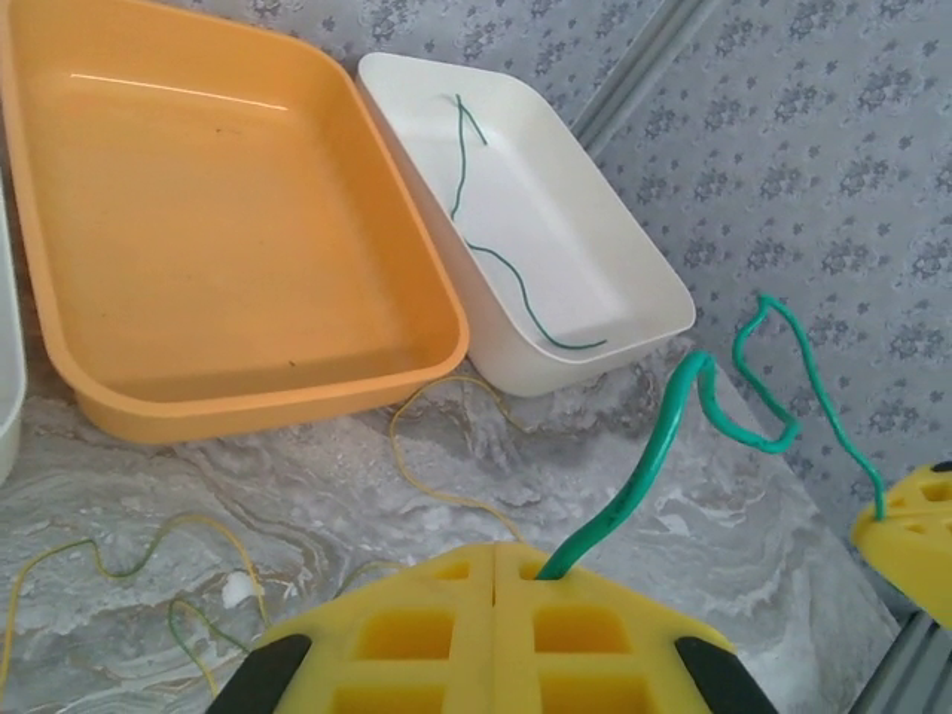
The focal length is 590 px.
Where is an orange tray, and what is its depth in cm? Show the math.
Pixel: (223, 223)
Edges: (23, 233), (397, 170)
Size in pixels = √((397 − 23)² + (233 − 170)²) = 379 px
Actual size ≈ 25.7 cm
Depth = focal length × actual size ÷ size in pixels = 590 × 25.7 ÷ 379 = 40.0 cm
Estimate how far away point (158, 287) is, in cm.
38.7
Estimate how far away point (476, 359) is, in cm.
48.0
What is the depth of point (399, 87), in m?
0.581
